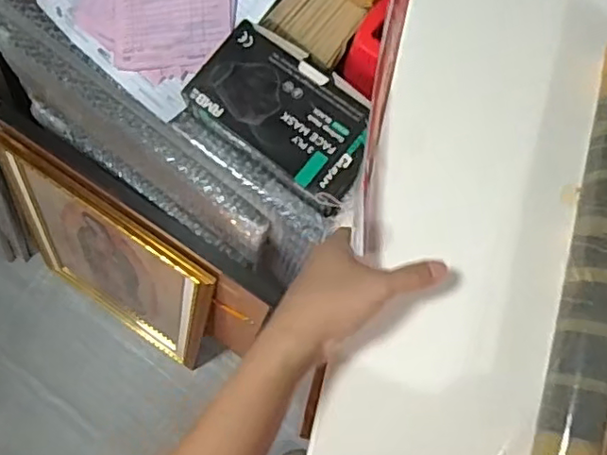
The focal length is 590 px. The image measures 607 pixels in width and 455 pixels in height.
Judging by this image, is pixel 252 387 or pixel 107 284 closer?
pixel 252 387

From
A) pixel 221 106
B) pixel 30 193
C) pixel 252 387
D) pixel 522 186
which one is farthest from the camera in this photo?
pixel 30 193

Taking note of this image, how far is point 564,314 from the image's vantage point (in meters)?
0.494

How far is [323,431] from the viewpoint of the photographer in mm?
462

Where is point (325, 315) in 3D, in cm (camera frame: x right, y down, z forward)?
(1.2, 6.1, 40.9)

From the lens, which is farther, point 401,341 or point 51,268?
point 51,268

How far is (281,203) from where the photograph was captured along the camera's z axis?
0.632 metres

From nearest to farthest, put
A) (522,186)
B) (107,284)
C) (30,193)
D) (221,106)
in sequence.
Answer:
1. (522,186)
2. (221,106)
3. (30,193)
4. (107,284)

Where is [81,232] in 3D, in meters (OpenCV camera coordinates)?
(-0.413, 0.008, 1.040)

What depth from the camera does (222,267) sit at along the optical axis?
0.807 metres

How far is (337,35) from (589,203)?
26.9 cm

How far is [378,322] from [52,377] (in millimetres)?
1081

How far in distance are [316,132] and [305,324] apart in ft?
0.812

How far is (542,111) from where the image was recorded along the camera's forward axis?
550 mm

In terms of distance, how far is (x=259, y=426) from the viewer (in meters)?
0.381

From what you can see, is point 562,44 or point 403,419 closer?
point 403,419

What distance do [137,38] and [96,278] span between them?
0.702m

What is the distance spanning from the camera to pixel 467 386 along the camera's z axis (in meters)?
0.487

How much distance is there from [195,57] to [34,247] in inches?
32.28

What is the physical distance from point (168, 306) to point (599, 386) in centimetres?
75.6

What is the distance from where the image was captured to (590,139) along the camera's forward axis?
0.535 m

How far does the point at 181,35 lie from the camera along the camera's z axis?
0.646 meters

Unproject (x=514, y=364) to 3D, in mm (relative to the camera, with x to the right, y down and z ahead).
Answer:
(157, 108, 490)
